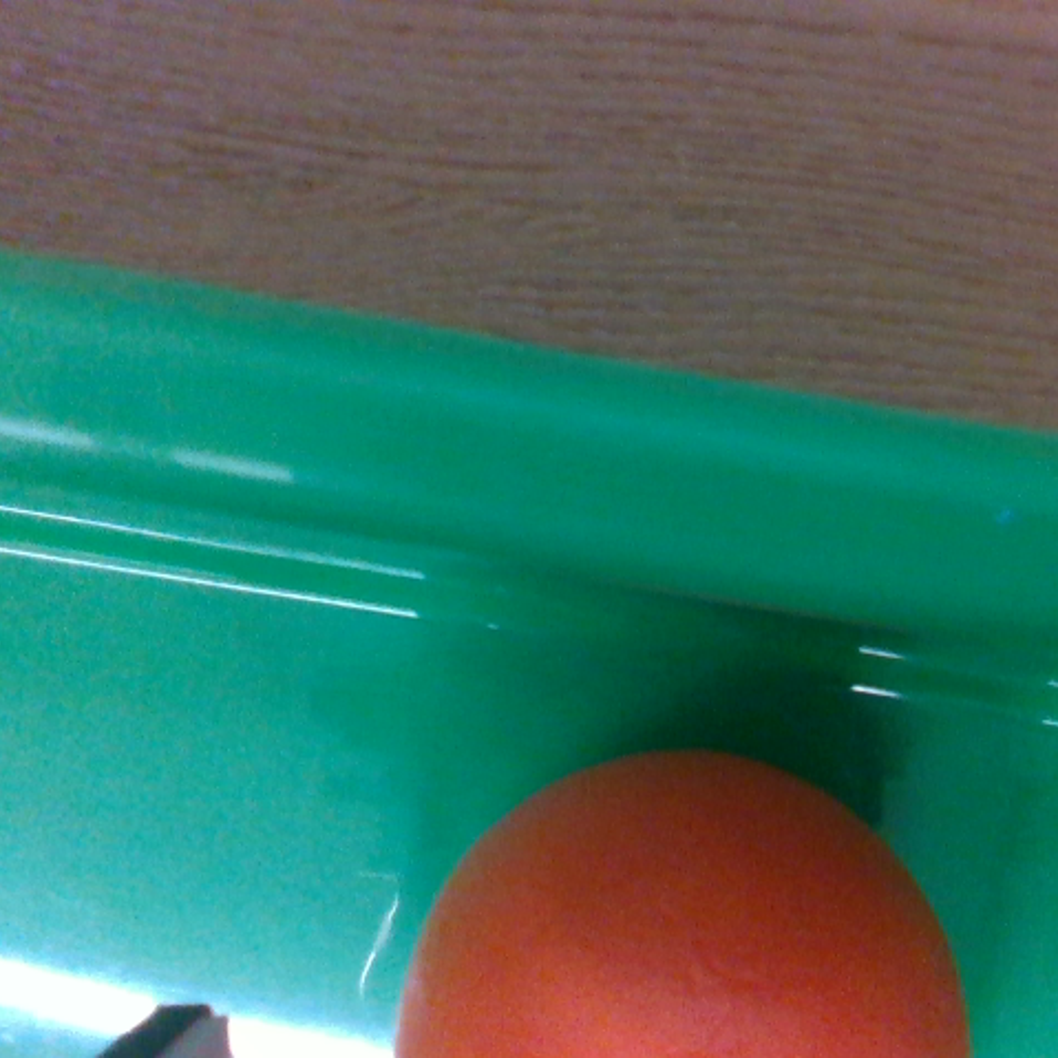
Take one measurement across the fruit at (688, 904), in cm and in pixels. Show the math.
Physical size: about 6.1 cm
Edge pixels: (436, 904), (928, 904)
Size in the image = 928 - 436 = 492 px
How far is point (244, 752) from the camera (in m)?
0.204
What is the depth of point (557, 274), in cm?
20.6
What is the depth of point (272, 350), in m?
0.078
